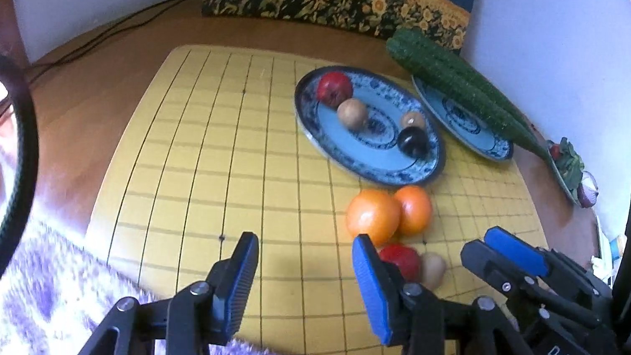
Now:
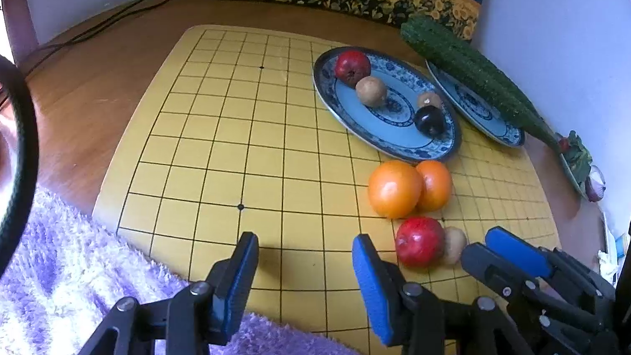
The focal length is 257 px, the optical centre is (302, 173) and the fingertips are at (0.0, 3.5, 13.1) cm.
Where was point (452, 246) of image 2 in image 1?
[429, 272]
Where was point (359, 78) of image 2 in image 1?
[341, 101]
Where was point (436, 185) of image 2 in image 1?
[416, 210]
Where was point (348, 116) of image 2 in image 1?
[329, 141]
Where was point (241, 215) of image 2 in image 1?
[222, 246]
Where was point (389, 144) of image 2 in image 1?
[370, 169]
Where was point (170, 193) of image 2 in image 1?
[155, 224]
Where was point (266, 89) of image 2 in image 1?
[248, 114]
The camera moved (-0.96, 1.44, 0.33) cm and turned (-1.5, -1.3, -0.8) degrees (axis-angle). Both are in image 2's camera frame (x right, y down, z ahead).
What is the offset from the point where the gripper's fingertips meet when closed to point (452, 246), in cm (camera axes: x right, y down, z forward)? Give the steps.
Same point in image 1: (429, 272)
Lens distortion: too large to triangulate
Depth by eye ≈ 13.2 cm
Right of the camera ≈ 9.1 cm
Down from the camera ≈ 4.5 cm
Offset = (right, down, depth) − fingertips = (9.1, 4.5, 13.2) − (0.0, 3.5, 13.1) = (9.1, 1.0, 0.1) cm
Between the fingers? no
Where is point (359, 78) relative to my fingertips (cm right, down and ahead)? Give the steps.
Same point in image 1: (341, 101)
Lens distortion: too large to triangulate
Depth by eye ≈ 20.3 cm
Right of the camera ≈ 4.8 cm
Down from the camera ≈ -8.0 cm
Offset = (right, down, depth) − fingertips = (4.8, -8.0, 20.3) − (0.0, 3.5, 13.1) = (4.8, -11.5, 7.2) cm
Between the fingers? no
